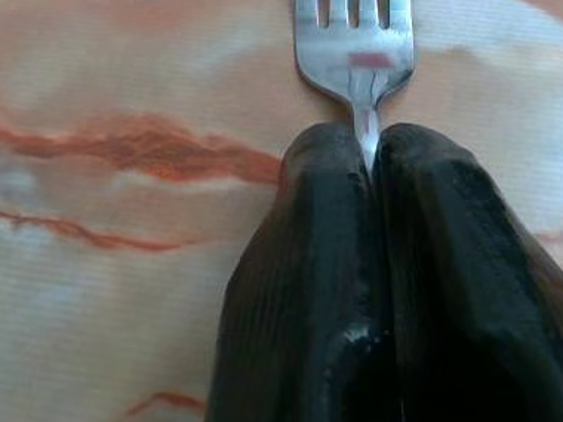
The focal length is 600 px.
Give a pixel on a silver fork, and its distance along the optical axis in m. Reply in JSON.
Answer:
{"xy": [353, 43], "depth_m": 0.128}

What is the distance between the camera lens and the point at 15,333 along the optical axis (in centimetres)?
9.3

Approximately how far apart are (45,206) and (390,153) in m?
0.06

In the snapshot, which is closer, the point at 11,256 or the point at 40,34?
the point at 11,256

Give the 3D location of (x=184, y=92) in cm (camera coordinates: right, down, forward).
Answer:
(-1.9, -2.3, 11.4)

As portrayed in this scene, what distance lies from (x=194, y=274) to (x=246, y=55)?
4.7 cm

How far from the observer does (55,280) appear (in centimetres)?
9.7

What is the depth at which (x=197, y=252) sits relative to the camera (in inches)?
3.91

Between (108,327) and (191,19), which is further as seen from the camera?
(191,19)

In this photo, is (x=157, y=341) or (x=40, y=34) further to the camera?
(x=40, y=34)

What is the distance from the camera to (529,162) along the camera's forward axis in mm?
106

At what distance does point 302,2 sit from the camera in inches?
5.01

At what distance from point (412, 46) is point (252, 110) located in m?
0.04

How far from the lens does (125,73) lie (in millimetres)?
117

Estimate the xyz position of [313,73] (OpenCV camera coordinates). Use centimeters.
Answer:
(0.7, -2.8, 12.0)

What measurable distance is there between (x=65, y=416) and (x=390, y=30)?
0.10m

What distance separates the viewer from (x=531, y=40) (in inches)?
4.70

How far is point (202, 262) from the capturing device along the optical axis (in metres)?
0.10
